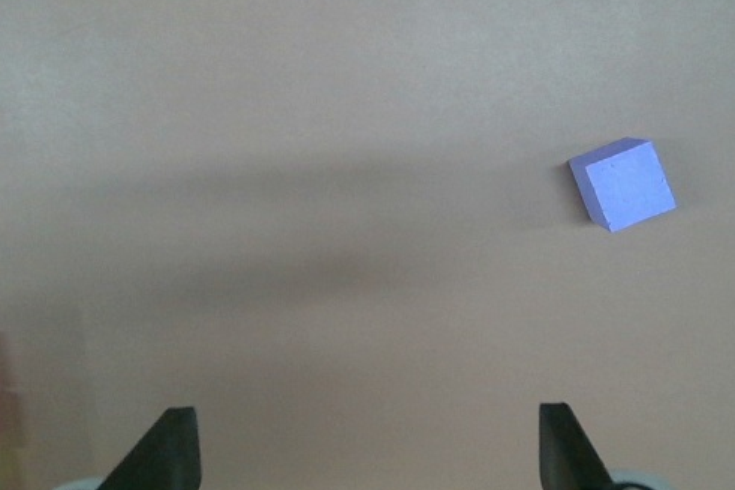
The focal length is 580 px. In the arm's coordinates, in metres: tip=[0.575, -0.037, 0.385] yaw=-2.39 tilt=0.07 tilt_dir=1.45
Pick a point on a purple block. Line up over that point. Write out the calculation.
Purple block: at (620, 176)
Where the gripper would land: (414, 199)
Offset right in the image ≈ 0.172 m
Offset up in the image ≈ 0.028 m
Image right, in the arm's axes = (cos(yaw), sin(yaw)) = (cos(-2.39), sin(-2.39)) = (-0.731, -0.683)
Image up, in the arm's axes = (-sin(yaw), cos(yaw)) = (0.683, -0.731)
Move = offset right · image right + offset up · image up = 0.172 · (-0.731, -0.683) + 0.028 · (0.683, -0.731) = (-0.107, -0.138) m
Target = tip + move = (0.575, -0.037) + (-0.107, -0.138) = (0.468, -0.175) m
Distance to move = √((-0.107)² + (-0.138)²) = 0.175 m
Lined up before moving (within 0.02 m)? 0.175 ≥ 0.02, so no
